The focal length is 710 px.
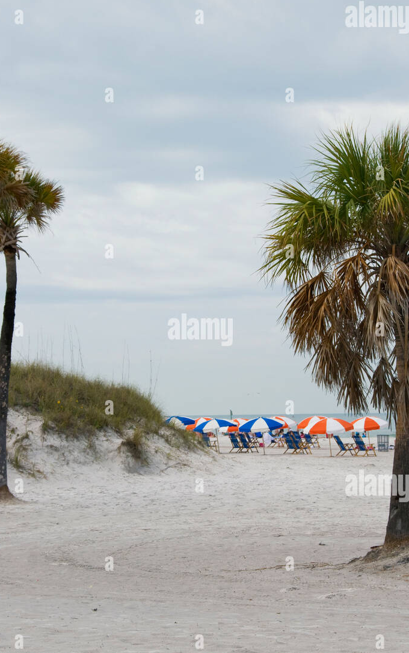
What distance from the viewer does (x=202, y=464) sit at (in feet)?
76.4

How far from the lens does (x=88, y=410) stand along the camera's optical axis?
22848mm

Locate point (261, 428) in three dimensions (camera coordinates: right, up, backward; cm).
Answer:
(280, -498, -3420)

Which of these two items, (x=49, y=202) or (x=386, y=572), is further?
(x=49, y=202)

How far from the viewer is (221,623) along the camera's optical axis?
6.21 m

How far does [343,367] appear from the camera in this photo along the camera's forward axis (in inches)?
370

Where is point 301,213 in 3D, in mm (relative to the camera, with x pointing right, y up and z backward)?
(1237, 1445, -9129)

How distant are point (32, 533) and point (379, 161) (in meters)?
8.72

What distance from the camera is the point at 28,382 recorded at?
919 inches

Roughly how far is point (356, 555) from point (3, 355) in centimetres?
1014

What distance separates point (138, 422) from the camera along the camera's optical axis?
24.0 m

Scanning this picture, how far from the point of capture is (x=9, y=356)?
17113 millimetres

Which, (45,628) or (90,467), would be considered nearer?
(45,628)

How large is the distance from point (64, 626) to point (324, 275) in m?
5.57

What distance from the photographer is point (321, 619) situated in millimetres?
6346

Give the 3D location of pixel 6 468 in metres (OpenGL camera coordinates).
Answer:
(-4.86, -3.49, -17.14)

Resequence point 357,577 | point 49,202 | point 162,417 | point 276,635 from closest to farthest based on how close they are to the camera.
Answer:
point 276,635 → point 357,577 → point 49,202 → point 162,417

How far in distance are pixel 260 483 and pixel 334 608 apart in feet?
43.4

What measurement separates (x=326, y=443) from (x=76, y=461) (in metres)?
29.4

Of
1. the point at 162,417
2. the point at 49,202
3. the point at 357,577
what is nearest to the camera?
the point at 357,577

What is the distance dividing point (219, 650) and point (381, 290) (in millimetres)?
5059

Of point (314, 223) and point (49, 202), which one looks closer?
point (314, 223)

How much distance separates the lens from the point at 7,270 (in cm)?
1691
